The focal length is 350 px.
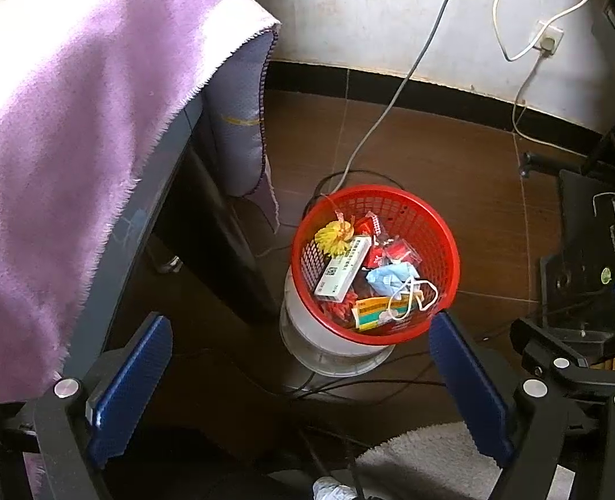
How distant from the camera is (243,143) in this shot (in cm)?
24.7

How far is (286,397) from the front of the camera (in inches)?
29.56

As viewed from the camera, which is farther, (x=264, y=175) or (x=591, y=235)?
(x=591, y=235)

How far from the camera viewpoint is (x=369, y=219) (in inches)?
19.19

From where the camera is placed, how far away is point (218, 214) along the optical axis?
348 mm

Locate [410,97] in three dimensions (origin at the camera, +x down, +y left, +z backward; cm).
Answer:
(-47.9, -33.1, -101.4)

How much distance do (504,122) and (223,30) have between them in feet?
3.665

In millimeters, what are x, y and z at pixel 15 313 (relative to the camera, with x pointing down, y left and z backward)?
(26, 104, -93)

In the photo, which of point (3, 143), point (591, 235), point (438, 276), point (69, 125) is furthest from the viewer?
point (591, 235)

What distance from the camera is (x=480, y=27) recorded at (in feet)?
2.352

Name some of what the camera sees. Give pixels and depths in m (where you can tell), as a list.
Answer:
- wall socket (548, 39): 0.662 m
- white carton (341, 271): 0.458 m
- purple cloth (14, 139): 0.090 m
- yellow-green box (372, 311): 0.456 m
- yellow tassel (332, 239): 0.461 m
- grey cable (415, 65)

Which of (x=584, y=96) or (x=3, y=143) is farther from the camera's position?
(x=584, y=96)

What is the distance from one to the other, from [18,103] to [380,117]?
106.7cm

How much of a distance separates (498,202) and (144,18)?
3.273ft

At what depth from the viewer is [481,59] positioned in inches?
31.88

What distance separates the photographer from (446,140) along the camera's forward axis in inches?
39.35

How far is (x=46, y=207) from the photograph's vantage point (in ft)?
0.350

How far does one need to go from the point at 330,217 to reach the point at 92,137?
0.362 meters
